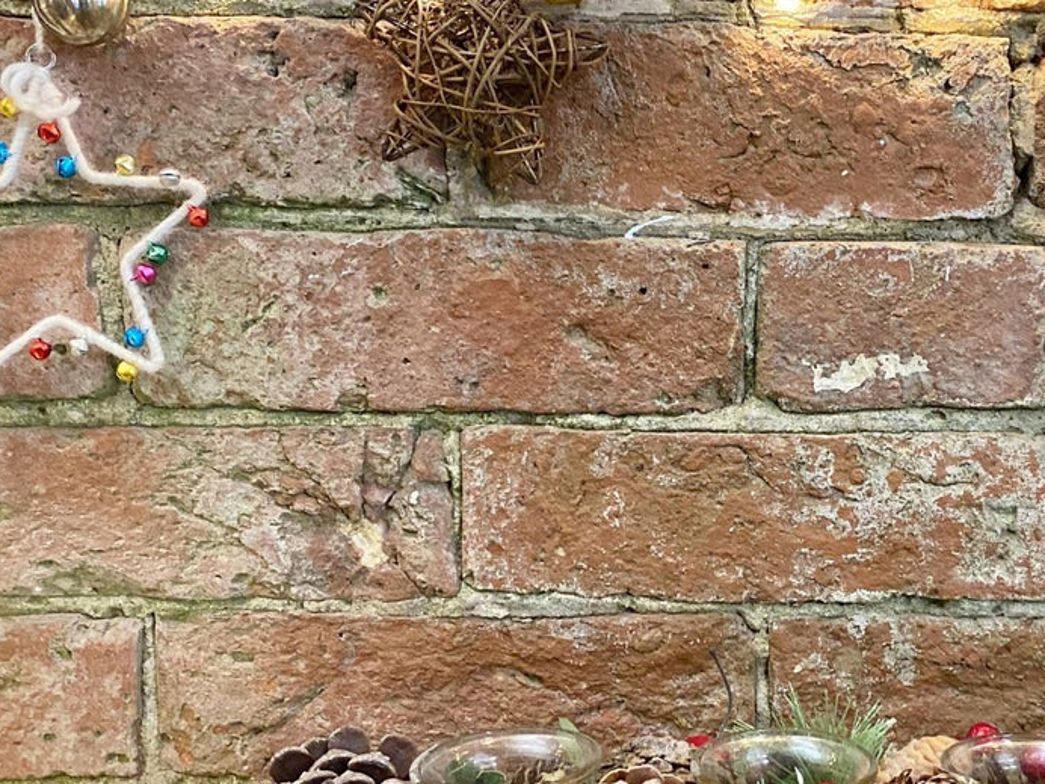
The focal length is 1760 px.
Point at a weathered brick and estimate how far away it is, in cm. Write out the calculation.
Position in the image: (453, 322)
Opposite edges: (165, 322), (737, 327)
Size in the image = √((737 − 165)² + (327 − 322)²) = 572 px
True size ≈ 21.8 cm
Depth = focal length × true size / size in the image = 1760 × 21.8 / 572 = 67.1 cm
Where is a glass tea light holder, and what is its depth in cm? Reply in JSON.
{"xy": [1042, 780], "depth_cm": 60.3}
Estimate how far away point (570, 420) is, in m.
0.68
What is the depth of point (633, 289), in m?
0.67
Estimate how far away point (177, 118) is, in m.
0.66
